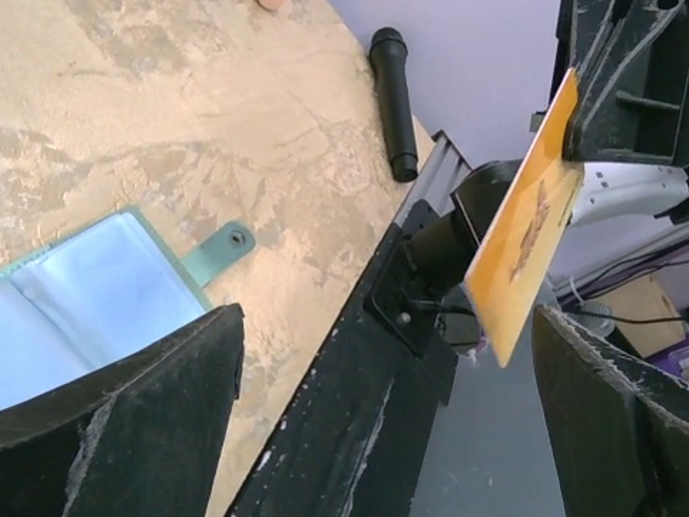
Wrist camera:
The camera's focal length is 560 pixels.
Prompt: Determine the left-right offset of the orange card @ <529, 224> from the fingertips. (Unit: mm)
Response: Right 43 mm

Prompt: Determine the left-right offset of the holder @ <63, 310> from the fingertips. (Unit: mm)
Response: Left 154 mm

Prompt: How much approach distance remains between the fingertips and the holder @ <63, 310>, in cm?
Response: Approximately 6.2 cm

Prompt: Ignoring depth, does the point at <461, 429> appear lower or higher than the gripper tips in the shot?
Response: Lower

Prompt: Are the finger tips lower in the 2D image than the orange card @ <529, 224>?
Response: Yes

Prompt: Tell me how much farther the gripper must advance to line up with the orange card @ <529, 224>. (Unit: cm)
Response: Approximately 3.4 cm

